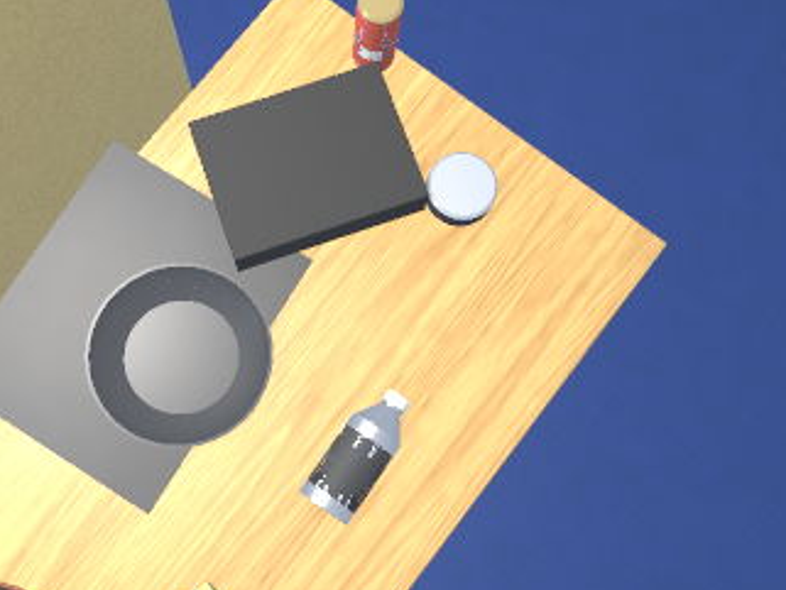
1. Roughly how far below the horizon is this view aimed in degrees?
Roughly 76°.
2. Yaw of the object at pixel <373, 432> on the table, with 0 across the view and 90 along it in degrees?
Roughly 56°.
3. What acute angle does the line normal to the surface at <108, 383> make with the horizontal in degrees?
Roughly 60°.
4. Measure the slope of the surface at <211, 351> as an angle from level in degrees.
Roughly 0°.
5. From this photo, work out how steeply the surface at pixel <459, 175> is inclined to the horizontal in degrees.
Roughly 0°.
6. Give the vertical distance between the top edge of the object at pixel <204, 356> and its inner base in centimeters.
Roughly 2.2 cm.
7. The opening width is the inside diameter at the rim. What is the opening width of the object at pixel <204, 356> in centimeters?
Roughly 20.9 cm.
